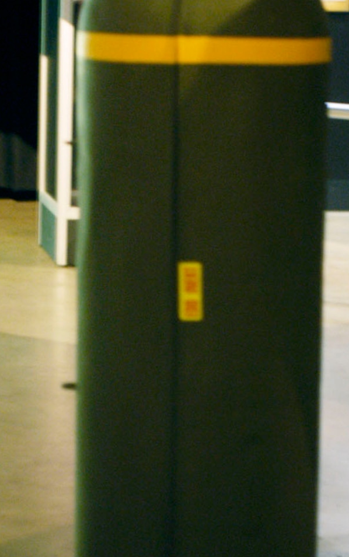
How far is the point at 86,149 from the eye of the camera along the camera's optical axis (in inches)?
68.7

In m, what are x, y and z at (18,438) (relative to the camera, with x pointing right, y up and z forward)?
(-0.46, -0.47, 3.84)

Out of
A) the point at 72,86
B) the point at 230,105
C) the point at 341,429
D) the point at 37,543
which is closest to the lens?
the point at 230,105

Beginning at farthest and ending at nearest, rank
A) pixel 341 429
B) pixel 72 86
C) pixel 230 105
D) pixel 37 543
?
pixel 72 86 > pixel 341 429 > pixel 37 543 > pixel 230 105

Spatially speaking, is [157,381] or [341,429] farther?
[341,429]

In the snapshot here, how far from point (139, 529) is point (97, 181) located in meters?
0.46

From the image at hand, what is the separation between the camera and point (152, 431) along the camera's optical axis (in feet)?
5.58

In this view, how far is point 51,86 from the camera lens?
6681 millimetres

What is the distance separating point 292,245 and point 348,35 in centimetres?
771

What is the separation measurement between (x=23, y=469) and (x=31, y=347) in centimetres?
137

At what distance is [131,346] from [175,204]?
0.64 ft

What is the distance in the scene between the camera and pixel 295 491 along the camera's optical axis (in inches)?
68.6

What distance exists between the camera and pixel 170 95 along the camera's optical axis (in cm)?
164

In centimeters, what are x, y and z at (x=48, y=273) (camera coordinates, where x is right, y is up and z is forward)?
(-62, 2, 641)

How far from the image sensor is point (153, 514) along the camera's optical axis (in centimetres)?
170

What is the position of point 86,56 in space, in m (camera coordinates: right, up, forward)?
(-0.11, 0.29, 1.73)

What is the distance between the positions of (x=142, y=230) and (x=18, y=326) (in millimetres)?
3642

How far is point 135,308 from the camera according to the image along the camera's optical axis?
1691mm

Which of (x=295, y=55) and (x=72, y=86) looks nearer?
(x=295, y=55)

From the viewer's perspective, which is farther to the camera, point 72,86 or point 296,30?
point 72,86

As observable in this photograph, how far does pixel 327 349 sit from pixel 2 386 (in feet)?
4.37

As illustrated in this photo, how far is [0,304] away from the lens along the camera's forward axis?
566 cm

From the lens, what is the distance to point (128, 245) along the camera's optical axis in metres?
1.69
